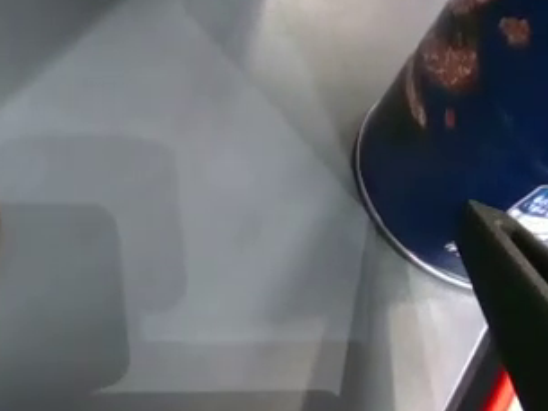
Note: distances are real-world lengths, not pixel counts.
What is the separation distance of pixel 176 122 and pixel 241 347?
61mm

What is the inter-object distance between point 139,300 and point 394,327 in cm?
5.9

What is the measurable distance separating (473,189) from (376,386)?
47mm

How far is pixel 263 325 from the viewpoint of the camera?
0.132 metres

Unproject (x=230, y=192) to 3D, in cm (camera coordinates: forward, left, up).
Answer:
(14.6, 1.1, 0.3)

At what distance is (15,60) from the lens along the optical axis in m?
0.152

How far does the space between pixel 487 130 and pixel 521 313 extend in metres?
0.035

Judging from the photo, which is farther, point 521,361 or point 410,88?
point 410,88

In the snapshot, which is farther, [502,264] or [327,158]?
[327,158]

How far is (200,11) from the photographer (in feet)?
0.562

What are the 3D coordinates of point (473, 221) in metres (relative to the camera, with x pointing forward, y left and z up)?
(0.122, -0.038, -0.004)

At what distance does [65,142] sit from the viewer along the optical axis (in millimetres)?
144

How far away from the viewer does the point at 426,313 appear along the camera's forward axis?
14.2 centimetres

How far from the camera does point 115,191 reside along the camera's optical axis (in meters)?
0.140

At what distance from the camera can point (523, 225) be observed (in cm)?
12.8

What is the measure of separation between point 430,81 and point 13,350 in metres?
0.104

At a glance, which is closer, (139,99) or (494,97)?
(494,97)

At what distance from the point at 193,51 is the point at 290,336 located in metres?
0.083

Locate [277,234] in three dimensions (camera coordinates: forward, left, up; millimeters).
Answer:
(144, 0, -7)

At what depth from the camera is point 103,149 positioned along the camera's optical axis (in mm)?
145

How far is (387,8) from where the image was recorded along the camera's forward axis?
186 millimetres
